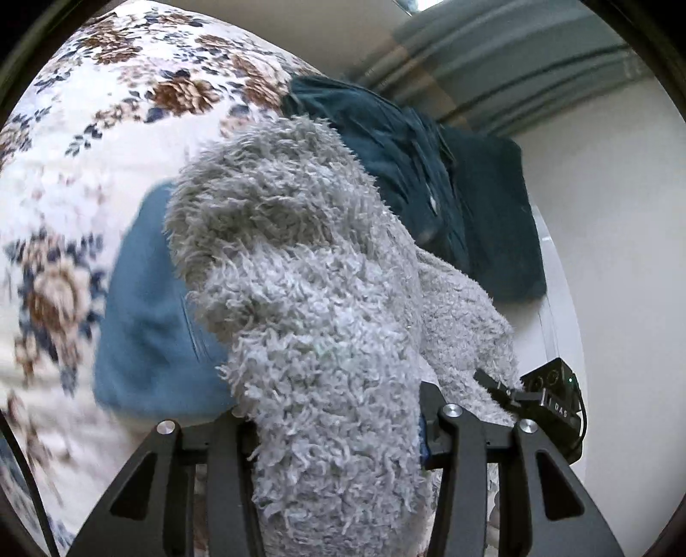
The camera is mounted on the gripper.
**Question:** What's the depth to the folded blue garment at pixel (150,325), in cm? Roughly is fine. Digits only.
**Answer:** 17

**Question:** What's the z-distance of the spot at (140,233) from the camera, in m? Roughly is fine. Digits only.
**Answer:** 0.18

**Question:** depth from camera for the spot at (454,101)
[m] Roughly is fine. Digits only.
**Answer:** 0.98

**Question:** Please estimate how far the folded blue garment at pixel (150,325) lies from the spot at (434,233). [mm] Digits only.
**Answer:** 564

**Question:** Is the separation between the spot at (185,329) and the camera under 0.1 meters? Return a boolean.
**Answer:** false

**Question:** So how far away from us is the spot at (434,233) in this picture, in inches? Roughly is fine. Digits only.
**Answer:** 22

